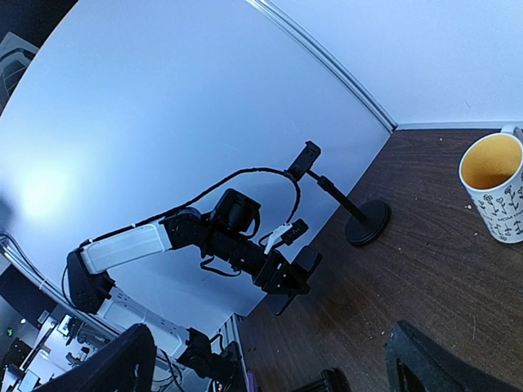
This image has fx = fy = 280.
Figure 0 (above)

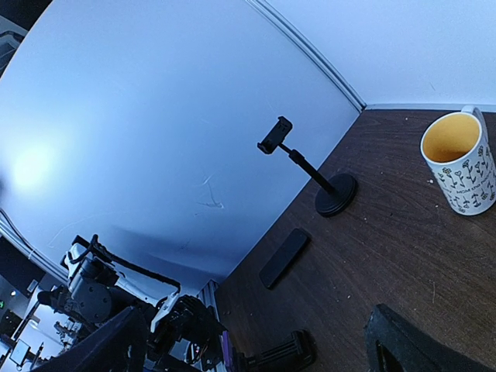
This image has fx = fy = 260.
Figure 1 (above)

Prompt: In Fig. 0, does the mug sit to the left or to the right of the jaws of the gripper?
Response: right

